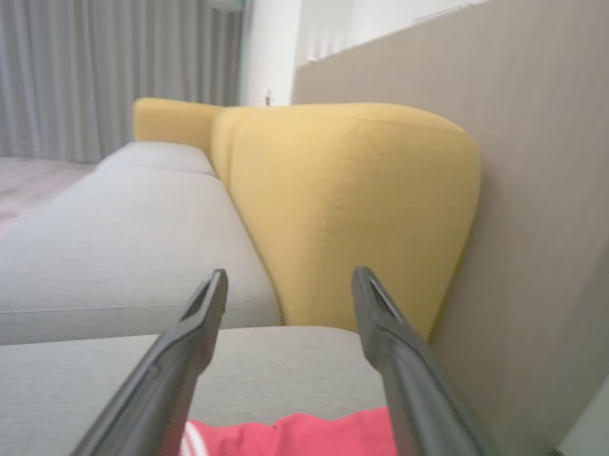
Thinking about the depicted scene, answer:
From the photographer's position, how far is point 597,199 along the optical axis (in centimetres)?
42.7

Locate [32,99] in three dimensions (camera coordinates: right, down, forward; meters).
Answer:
(-2.539, -1.208, 2.795)

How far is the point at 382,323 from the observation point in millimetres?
81

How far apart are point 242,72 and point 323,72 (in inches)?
88.00

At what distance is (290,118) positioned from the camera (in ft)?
2.416

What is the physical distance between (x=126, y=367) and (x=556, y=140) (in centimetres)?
63.9

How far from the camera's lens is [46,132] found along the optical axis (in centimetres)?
291.0

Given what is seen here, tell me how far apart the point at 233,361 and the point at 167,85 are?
137.37 inches

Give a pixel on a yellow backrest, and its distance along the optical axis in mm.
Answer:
(349, 209), 494 mm

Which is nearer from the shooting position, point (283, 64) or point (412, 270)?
point (412, 270)

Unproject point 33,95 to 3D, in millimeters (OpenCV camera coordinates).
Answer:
(-2513, -1245, 2790)

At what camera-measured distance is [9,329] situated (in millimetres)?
403

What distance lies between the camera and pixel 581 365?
47.4cm

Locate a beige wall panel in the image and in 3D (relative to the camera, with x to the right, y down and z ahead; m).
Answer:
(545, 190), at (0.362, -0.055, 0.488)

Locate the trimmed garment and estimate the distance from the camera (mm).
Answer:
(292, 437), 223 mm

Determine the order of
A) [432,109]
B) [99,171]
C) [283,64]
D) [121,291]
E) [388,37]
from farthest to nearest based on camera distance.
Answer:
[283,64], [99,171], [388,37], [432,109], [121,291]

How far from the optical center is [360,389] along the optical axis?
33.4cm

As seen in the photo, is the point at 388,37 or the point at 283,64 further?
the point at 283,64

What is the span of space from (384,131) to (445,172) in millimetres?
124

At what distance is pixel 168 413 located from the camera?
0.059 metres
